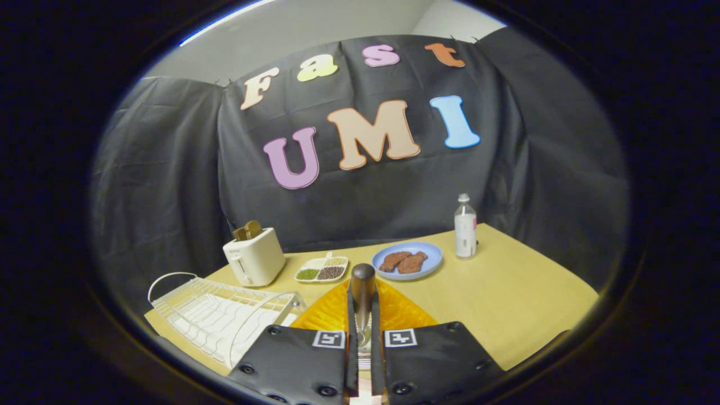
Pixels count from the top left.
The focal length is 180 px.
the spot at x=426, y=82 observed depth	617 millimeters
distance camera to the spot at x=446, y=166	695 millimeters
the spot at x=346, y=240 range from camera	862 millimeters
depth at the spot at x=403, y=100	662 millimeters
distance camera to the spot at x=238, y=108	720 millimeters
